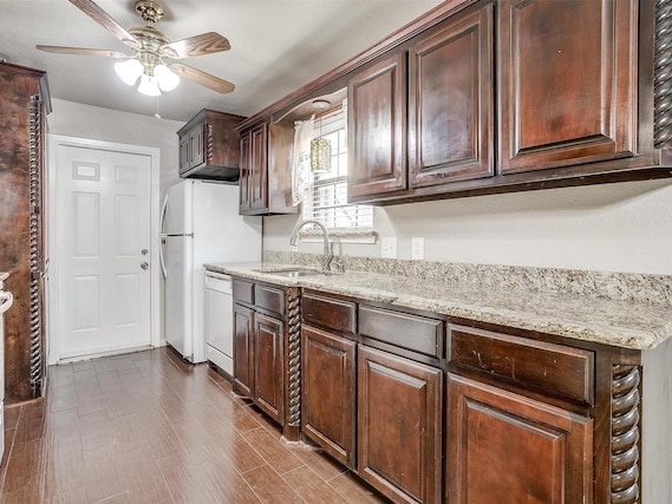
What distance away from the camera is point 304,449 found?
208 centimetres

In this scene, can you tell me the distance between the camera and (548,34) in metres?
1.28

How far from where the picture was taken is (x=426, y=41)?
5.63 ft

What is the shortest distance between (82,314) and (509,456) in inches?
157

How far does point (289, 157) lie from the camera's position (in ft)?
10.6

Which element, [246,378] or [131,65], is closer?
[131,65]

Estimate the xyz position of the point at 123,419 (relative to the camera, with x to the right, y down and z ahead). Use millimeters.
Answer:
(-1351, 1068, 2460)

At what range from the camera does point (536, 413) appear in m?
1.07

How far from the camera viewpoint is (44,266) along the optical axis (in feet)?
9.56

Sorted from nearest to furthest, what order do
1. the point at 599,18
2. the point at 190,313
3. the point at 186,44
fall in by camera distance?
1. the point at 599,18
2. the point at 186,44
3. the point at 190,313

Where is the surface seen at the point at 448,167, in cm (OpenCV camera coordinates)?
(50, -38, 165)

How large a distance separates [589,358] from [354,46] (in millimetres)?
2342

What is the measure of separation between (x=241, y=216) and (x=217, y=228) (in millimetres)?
267

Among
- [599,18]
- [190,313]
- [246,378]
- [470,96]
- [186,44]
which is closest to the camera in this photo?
[599,18]

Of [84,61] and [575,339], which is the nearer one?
[575,339]

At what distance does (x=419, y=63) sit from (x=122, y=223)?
3409mm

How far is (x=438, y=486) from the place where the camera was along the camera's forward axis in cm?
135

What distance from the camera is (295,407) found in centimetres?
212

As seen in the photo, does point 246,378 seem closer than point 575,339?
No

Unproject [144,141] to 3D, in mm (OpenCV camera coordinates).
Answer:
(-2002, -1166, 4040)

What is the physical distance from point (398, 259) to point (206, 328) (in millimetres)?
2005

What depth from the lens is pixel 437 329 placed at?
134 cm

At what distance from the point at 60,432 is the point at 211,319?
124 cm
